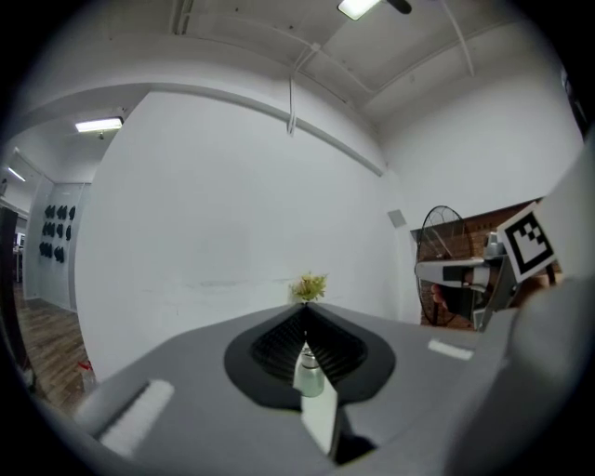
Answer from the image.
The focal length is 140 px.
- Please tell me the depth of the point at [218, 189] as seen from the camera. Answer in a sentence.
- From where the picture was taken, the point at [218, 189] is about 55.9 cm away.
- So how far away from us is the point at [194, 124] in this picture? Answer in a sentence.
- The point at [194, 124] sits 51.5 cm from the camera.
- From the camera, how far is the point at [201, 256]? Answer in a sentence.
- The picture puts the point at [201, 256] at a depth of 48.5 cm.
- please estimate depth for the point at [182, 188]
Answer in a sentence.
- The range from the camera to the point at [182, 188] is 47.5 cm.
